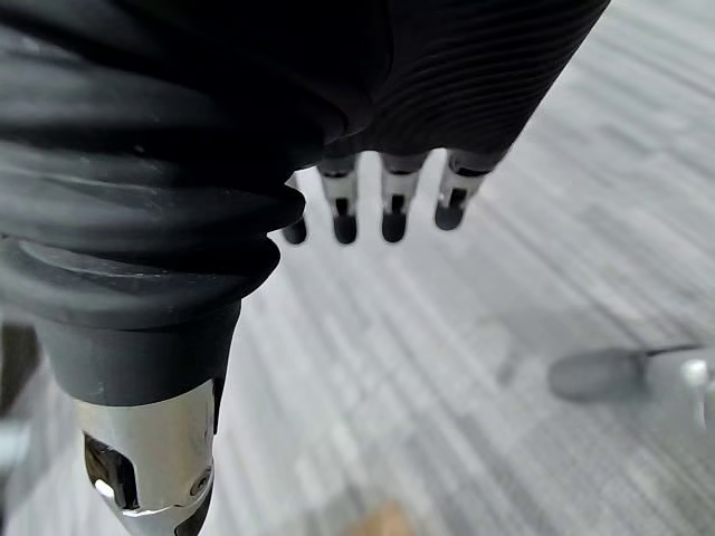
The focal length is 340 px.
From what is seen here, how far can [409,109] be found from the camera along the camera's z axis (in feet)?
0.243

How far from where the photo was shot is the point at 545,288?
55.7 centimetres

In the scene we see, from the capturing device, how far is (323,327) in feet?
2.467

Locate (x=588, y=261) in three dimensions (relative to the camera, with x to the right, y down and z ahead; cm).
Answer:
(38.0, -3.0, 54.1)

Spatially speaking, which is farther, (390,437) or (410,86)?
(390,437)

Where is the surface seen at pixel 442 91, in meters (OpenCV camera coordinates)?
(0.019, -0.038, 0.069)

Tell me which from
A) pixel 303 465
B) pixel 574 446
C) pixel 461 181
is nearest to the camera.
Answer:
pixel 461 181

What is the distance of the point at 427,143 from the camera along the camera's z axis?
0.089m

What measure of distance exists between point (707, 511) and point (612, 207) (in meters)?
0.434

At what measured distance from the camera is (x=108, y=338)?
54 millimetres

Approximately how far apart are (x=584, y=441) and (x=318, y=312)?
1.706 ft

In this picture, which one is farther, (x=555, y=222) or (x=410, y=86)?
(x=555, y=222)

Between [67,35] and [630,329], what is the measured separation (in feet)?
2.097

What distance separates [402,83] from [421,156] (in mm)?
38

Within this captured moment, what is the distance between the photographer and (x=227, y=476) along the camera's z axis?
78.9 cm

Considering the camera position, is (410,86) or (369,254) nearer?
(410,86)

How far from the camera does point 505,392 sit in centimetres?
54.3

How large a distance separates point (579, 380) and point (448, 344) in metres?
0.195

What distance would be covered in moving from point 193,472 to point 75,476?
1.465 meters

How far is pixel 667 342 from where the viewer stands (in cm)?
46.7

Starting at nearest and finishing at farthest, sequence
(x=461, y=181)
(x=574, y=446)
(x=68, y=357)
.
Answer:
(x=68, y=357) < (x=461, y=181) < (x=574, y=446)

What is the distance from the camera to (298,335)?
0.783 m

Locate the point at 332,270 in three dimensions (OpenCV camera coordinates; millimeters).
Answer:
(-38, -24, 781)
